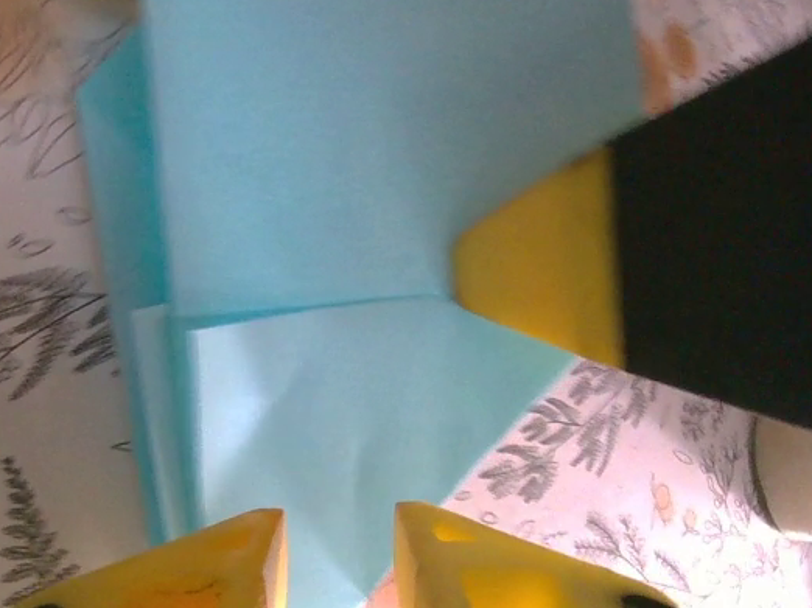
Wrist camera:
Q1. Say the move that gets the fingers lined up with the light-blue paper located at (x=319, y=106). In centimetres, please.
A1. 0.4 to the left and 5.7 up

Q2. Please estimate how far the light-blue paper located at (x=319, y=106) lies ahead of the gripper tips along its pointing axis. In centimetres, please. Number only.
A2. 5.3

